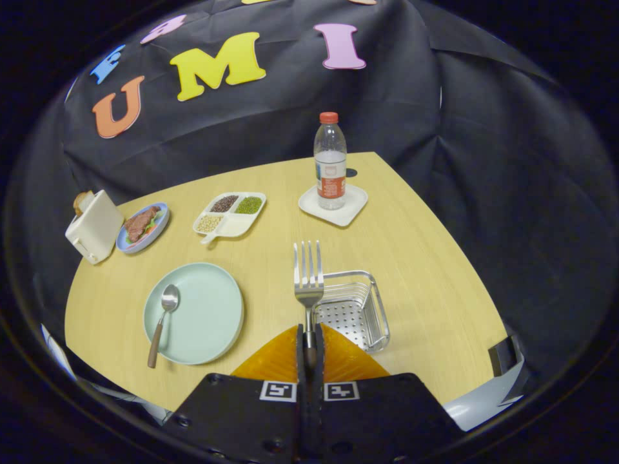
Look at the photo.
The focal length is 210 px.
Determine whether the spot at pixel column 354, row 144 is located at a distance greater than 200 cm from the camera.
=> nope
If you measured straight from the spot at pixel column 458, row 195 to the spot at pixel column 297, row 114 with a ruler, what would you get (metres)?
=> approx. 0.807 m
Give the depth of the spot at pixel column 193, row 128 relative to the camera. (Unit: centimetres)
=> approx. 62.9 cm
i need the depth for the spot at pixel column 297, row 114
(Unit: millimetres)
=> approx. 686 mm
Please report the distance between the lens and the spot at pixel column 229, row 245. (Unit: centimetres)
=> approx. 40.9 cm
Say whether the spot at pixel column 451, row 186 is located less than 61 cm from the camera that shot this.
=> nope
